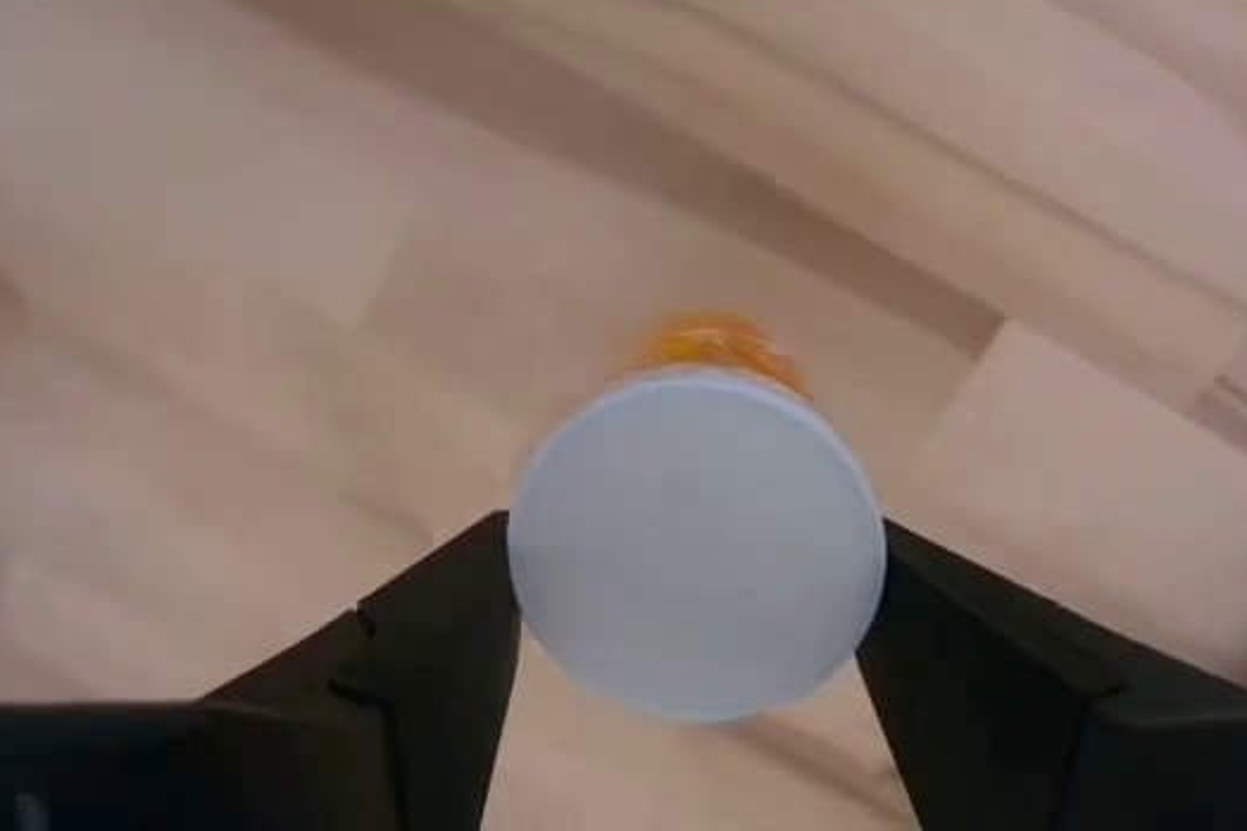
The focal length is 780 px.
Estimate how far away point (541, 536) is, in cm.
9.2
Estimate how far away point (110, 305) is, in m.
0.242
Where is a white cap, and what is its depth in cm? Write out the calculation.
Position in the image: (696, 525)
Edges: (510, 545), (884, 545)
Size in the image = 884 − 510 = 374 px
Real size ≈ 4.3 cm
Distance = focal length × real size / size in the image = 780 × 4.3 / 374 = 9.0 cm
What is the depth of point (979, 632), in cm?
7.3
